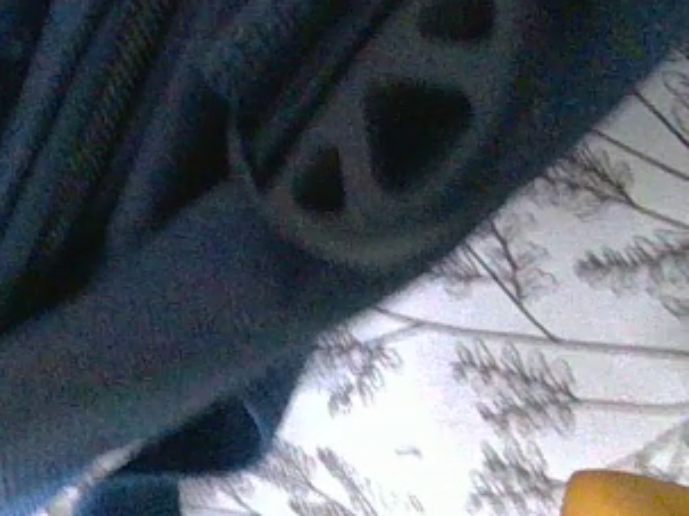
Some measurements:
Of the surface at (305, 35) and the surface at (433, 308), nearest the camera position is the surface at (305, 35).
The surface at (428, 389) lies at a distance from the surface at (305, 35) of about 3.1 inches.
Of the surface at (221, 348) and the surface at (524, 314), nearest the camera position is the surface at (221, 348).
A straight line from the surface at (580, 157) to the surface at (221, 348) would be 2.4 inches long.
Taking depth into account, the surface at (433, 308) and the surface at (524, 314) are 0.6 inches apart.
